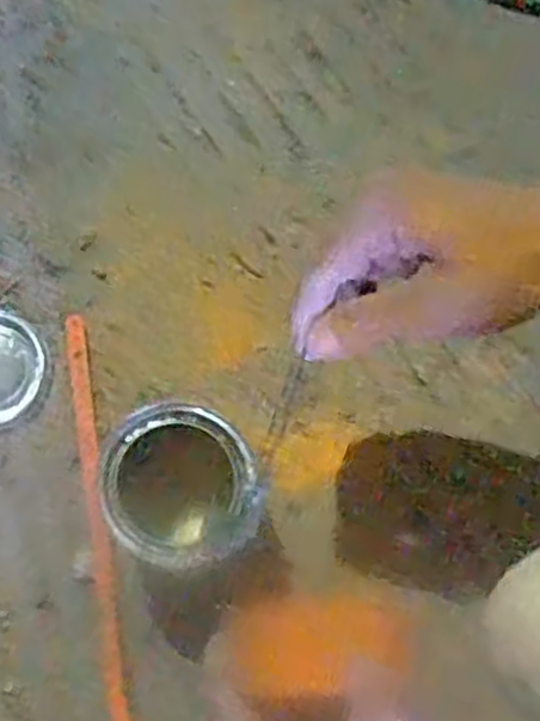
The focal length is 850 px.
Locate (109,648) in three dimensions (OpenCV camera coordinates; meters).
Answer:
(-0.099, 0.175, 0.518)

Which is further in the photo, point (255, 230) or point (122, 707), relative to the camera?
point (255, 230)

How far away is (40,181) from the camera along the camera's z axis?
0.593m

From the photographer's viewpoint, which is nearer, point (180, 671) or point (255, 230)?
point (180, 671)

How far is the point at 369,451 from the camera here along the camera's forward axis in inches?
22.05

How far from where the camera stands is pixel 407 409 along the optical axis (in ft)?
1.850

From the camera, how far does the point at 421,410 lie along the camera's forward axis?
1.851 ft

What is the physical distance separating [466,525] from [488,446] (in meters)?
0.051

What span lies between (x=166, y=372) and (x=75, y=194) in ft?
0.493

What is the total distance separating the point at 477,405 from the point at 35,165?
346mm

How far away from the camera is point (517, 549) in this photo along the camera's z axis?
54.8 cm

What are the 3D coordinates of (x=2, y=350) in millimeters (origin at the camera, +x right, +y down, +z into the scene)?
(-175, -6, 539)

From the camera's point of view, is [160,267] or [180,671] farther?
[160,267]

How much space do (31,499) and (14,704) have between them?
0.121 m

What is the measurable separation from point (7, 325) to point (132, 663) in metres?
0.226

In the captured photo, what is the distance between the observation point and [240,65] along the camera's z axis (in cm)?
60.7

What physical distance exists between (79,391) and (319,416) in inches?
6.16

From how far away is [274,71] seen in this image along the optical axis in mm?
613

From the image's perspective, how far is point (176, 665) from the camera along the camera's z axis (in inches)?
20.57

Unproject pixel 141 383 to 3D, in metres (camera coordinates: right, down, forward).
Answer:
(-0.085, 0.015, 0.551)

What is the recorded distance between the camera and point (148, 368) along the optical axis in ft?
1.820
